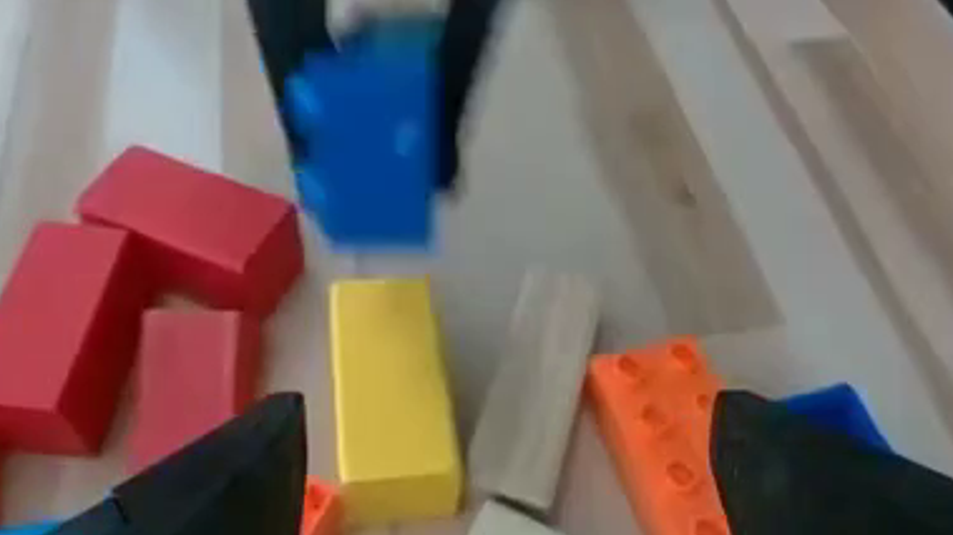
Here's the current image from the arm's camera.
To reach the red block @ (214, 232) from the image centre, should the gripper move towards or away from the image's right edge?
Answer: away from
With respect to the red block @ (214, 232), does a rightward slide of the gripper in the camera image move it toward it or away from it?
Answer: away from it
